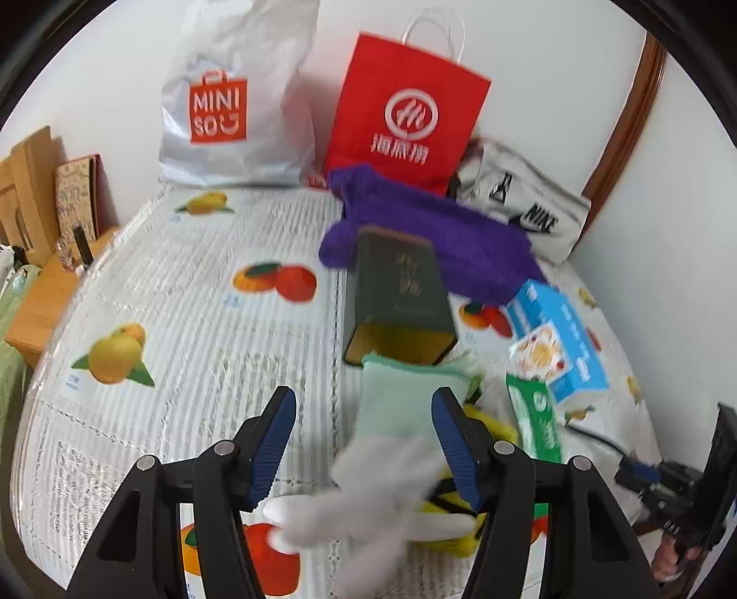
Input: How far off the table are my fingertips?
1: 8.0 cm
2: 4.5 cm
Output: 1
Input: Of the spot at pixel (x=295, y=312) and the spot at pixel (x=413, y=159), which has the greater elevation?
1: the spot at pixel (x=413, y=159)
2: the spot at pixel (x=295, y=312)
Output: 1
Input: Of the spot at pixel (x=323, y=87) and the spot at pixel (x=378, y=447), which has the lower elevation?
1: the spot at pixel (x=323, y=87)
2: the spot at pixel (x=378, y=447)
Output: 2
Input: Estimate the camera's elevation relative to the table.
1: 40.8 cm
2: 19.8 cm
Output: 2
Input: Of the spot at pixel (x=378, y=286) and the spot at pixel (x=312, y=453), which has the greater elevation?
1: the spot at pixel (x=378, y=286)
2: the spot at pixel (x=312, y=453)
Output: 1
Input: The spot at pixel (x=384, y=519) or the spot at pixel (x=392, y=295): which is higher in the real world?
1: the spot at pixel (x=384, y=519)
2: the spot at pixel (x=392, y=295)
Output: 2
